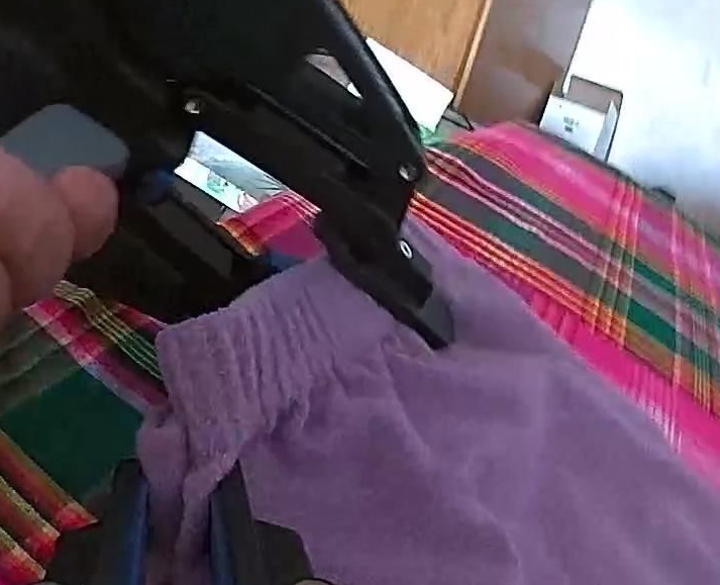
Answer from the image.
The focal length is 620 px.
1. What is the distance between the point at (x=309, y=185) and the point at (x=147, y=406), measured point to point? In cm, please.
9 cm.
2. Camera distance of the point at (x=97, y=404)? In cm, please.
18 cm.
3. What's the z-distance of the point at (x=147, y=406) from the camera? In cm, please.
19 cm.
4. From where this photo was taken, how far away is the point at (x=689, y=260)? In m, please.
0.49 m.
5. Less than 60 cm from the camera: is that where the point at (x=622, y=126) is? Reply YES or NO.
NO.
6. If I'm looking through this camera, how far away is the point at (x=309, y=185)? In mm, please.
175 mm.
